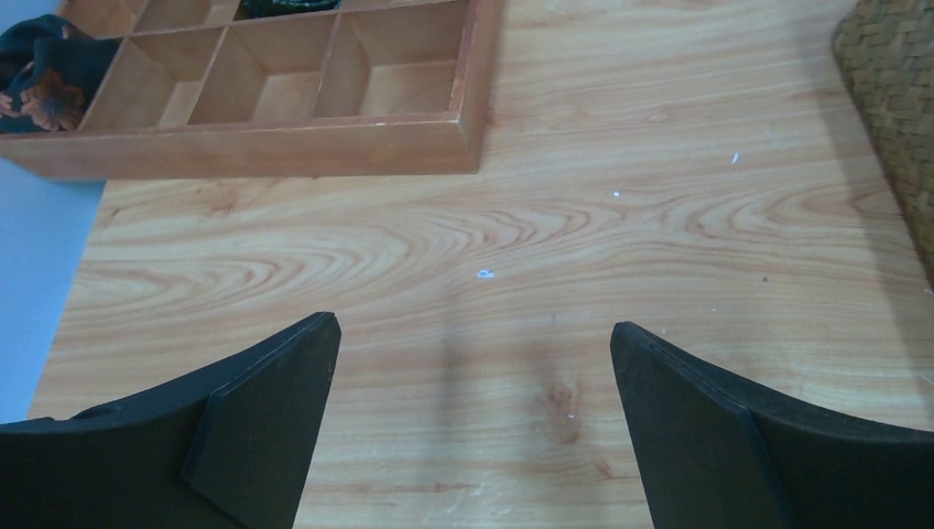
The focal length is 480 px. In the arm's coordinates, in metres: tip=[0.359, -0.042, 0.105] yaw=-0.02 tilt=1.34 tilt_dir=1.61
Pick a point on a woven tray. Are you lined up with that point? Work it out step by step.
Woven tray: pixel (883, 38)
Spot straight below the gripper: (517, 390)
Offset right in the image ≈ 0.181 m
Offset up in the image ≈ 0.146 m
Image right, in the arm's axes = (cos(yaw), sin(yaw)) = (cos(-0.02), sin(-0.02)) = (1.000, -0.020)
Image up, in the arm's axes = (-sin(yaw), cos(yaw)) = (0.020, 1.000)
Move = offset right × image right + offset up × image up = 0.181 × (1.000, -0.020) + 0.146 × (0.020, 1.000) = (0.184, 0.142) m
Goal = tip + move = (0.359, -0.042) + (0.184, 0.142) = (0.543, 0.100) m
Distance to move = √(0.184² + 0.142²) = 0.232 m
Lined up (within 0.02 m)? 0.232 ≥ 0.02, so no
